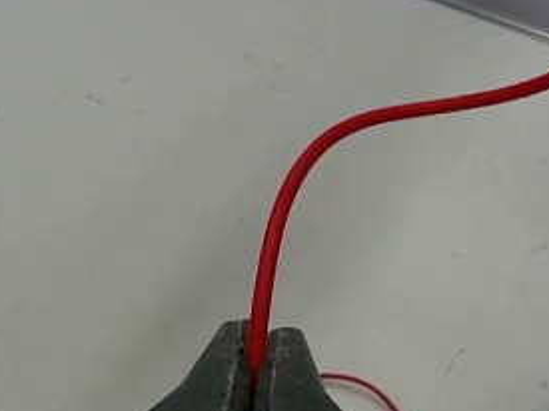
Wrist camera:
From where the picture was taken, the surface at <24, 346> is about 42.7 cm away.
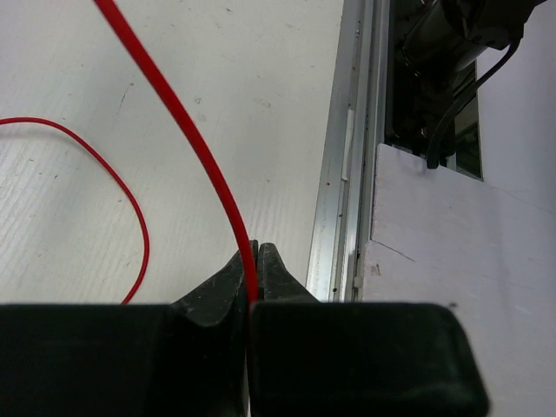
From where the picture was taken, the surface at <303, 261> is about 24.4 cm away.
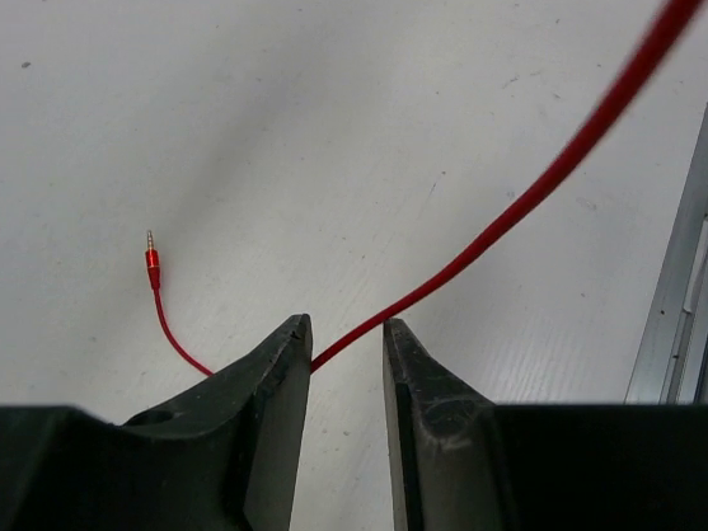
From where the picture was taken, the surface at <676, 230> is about 32.9 cm away.
